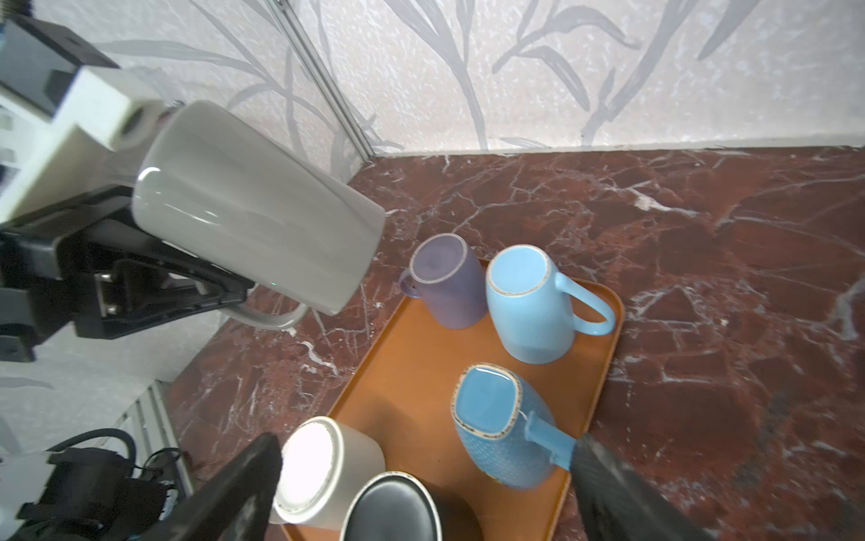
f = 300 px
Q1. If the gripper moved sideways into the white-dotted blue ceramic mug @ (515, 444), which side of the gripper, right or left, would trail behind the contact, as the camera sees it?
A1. Left

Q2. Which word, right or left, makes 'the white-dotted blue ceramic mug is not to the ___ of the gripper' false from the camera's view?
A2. Right

